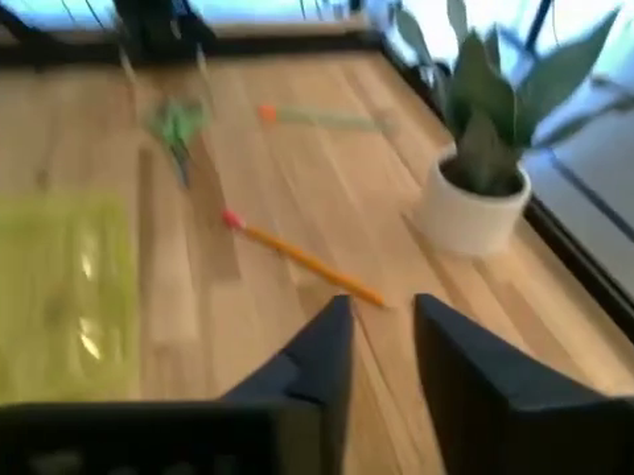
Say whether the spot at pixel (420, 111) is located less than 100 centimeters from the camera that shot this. Yep
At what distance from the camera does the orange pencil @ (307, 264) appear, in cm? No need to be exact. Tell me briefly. 42 centimeters from the camera.
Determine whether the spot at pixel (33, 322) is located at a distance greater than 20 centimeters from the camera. Yep
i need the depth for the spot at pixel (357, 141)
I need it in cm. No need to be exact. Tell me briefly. Approximately 58 centimeters.
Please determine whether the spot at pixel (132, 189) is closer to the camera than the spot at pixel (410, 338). Nope
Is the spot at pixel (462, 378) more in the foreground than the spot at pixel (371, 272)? Yep
